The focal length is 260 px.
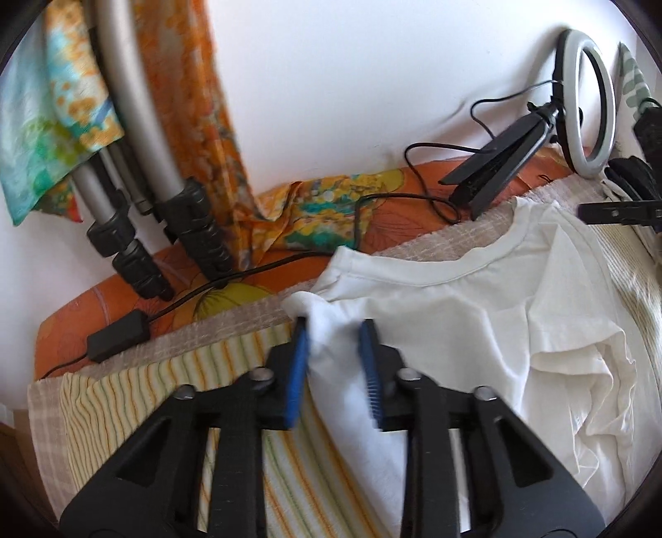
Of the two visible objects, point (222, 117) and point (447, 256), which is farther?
point (447, 256)

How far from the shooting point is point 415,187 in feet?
0.610

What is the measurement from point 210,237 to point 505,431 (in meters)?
0.142

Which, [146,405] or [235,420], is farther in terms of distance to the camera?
[146,405]

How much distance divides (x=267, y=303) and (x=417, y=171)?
0.519 ft

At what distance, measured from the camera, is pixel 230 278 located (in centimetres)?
14.2

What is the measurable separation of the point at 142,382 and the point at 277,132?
0.166 meters

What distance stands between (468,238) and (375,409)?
0.411 feet

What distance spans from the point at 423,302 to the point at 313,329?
56 millimetres

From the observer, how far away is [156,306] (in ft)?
0.469

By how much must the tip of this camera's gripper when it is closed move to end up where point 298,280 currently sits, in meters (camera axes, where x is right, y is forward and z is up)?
(-0.019, 0.018, 0.025)

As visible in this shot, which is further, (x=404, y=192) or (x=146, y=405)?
(x=404, y=192)

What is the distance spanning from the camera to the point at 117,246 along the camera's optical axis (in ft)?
0.300

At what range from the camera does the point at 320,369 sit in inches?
4.13

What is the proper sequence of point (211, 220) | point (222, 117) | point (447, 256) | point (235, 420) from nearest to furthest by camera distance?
1. point (235, 420)
2. point (222, 117)
3. point (211, 220)
4. point (447, 256)

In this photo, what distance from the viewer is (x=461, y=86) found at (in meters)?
0.157

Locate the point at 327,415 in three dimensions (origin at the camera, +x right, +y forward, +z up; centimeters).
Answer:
(-0.2, 9.3, -6.4)

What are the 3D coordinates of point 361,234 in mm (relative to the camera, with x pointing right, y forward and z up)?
(18, 157, 18)

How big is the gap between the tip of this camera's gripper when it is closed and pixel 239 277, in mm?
63

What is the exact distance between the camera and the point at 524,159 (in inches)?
6.28

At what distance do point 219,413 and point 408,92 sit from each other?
0.211 metres

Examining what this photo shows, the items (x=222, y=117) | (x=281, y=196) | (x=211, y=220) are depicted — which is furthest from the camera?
(x=281, y=196)

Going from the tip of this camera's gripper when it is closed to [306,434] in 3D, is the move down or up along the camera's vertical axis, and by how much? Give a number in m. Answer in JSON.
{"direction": "down", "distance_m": 0.038}

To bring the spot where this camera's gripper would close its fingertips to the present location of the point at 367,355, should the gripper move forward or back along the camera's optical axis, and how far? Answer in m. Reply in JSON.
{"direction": "back", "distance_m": 0.037}

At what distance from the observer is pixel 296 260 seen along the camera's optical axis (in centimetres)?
15.6

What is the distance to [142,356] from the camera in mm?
116

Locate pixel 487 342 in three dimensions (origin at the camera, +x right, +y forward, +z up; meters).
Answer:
(0.072, 0.099, -0.037)
